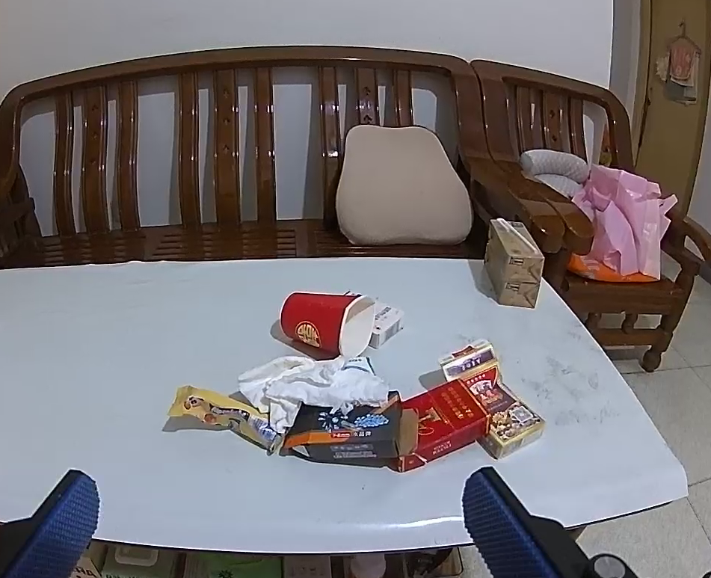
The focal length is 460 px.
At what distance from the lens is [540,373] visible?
0.482 m

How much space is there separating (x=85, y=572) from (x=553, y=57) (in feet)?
6.519

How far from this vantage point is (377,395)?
0.360 metres

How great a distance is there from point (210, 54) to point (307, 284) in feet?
3.537

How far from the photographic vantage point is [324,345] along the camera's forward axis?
0.459m

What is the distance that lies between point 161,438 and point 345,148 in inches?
45.56

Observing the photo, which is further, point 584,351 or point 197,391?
point 584,351

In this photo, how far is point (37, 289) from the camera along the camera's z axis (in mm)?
586

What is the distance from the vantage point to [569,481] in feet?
1.152

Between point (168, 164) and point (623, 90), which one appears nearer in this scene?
point (168, 164)

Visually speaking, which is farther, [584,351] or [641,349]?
[641,349]

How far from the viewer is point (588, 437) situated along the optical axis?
0.396 meters

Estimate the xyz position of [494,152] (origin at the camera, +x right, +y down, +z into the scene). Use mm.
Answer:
(459, -446, 1399)

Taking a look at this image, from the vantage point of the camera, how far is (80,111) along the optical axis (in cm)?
130.9

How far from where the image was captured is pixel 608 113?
4.871ft

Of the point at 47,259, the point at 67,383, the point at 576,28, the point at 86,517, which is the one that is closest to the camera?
the point at 86,517

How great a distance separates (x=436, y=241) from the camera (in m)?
1.333

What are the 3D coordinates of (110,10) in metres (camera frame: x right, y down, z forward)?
(-0.764, -0.982, 1.179)

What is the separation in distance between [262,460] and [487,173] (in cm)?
108.9

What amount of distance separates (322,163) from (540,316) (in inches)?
39.23

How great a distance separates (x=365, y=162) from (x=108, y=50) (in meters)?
0.958

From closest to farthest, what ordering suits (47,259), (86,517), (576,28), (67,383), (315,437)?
(86,517) < (315,437) < (67,383) < (47,259) < (576,28)

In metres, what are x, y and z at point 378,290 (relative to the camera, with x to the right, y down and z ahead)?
(0.032, 0.002, 0.623)
